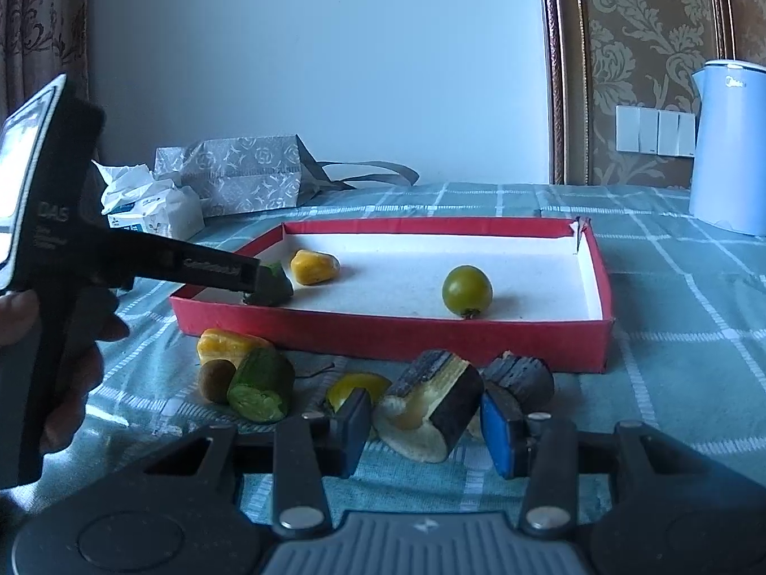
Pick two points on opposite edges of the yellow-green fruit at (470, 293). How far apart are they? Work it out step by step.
Physical size ≈ 3.5 cm
Endpoints: (444, 280), (490, 303)
Size in the image = √((490 − 444)² + (303 − 280)²) = 51 px
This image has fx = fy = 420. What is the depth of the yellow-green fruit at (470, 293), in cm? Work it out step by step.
Distance from the camera = focal length × physical size / size in the image = 420 × 3.5 / 51 = 28.8 cm
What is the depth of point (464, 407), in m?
0.131
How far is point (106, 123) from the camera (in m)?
0.904
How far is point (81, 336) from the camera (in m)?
0.138
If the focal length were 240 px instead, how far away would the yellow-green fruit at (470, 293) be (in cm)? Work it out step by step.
Distance from the camera = focal length × physical size / size in the image = 240 × 3.5 / 51 = 16.5 cm
